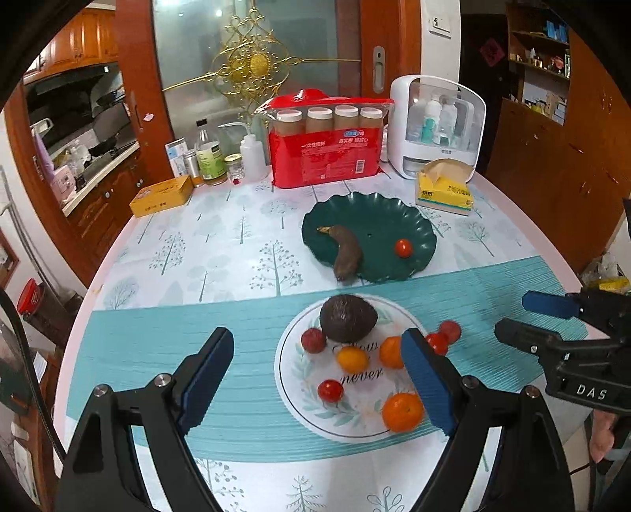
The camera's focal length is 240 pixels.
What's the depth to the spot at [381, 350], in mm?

265 mm.

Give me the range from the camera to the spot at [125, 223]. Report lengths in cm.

132.4 cm.

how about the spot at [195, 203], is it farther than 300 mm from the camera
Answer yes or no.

Yes.

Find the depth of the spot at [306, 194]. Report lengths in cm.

55.6 cm.

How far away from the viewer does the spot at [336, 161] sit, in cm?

54.6 cm.

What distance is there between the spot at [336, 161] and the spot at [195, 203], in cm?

37.9 cm.

